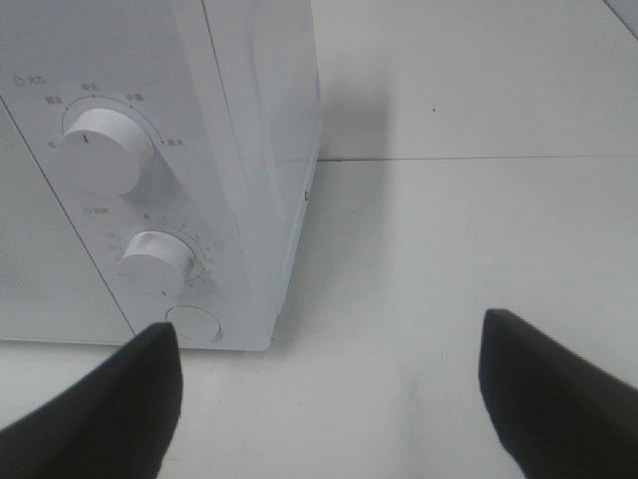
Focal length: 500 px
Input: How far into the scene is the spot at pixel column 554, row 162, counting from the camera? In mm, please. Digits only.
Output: 529
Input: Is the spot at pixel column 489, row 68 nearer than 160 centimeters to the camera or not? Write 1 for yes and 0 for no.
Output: 1
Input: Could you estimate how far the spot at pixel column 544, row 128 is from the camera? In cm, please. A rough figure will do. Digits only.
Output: 58
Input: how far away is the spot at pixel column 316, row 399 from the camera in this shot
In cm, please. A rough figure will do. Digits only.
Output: 33
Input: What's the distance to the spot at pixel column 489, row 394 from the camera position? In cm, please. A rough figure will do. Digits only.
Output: 11
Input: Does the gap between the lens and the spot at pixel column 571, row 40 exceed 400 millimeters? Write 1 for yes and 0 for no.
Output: 1
